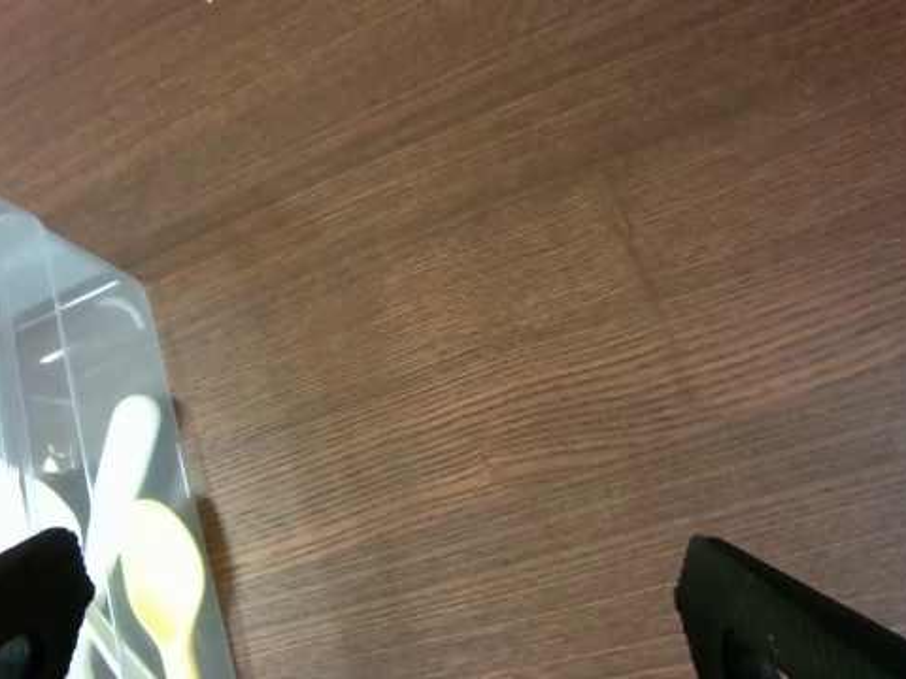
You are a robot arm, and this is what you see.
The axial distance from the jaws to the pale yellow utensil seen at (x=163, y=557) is 4.2in.
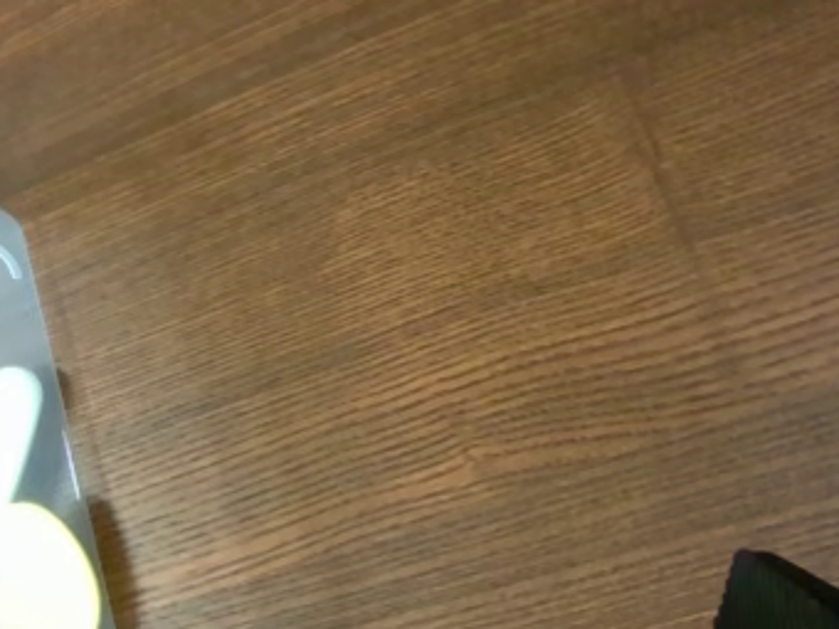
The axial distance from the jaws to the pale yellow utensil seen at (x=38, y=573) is 4.2in.
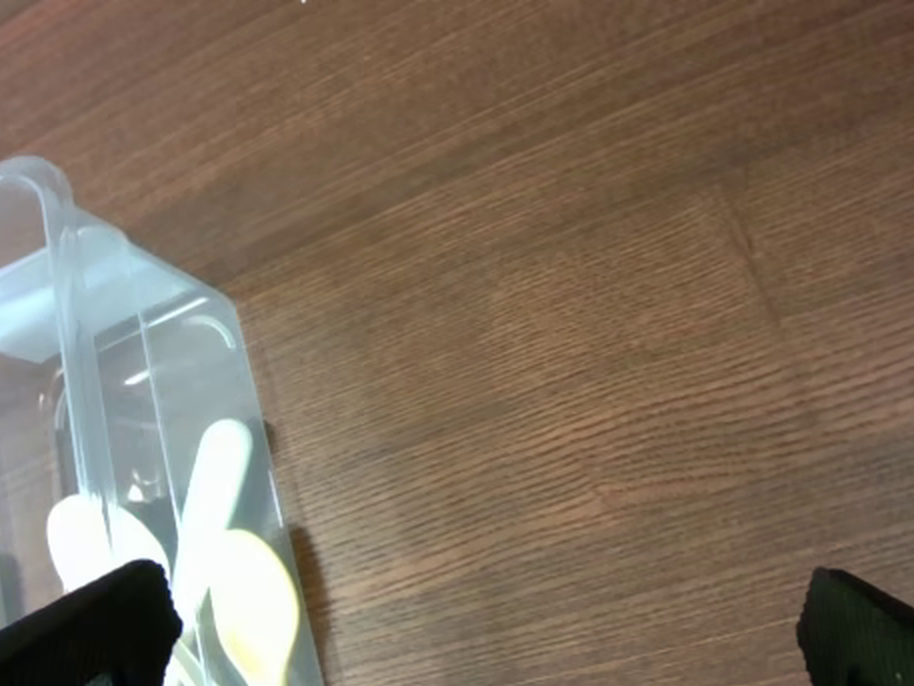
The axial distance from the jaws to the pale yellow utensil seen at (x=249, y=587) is 4.2in.
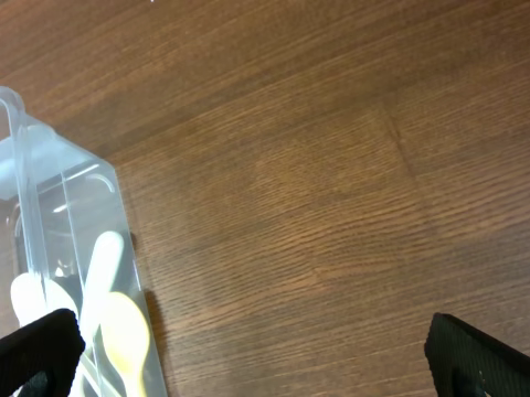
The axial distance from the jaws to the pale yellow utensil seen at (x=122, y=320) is 4.3in.
